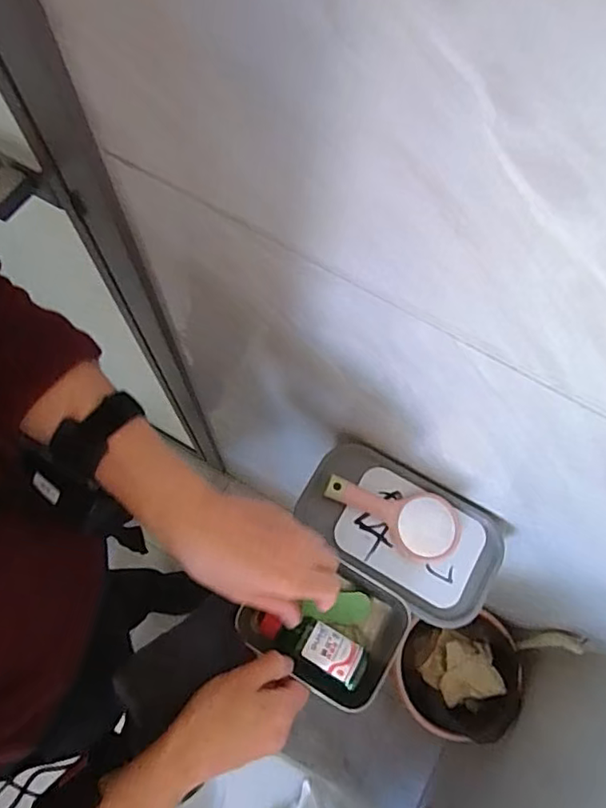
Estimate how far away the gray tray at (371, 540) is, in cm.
58.2
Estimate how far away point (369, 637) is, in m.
0.479
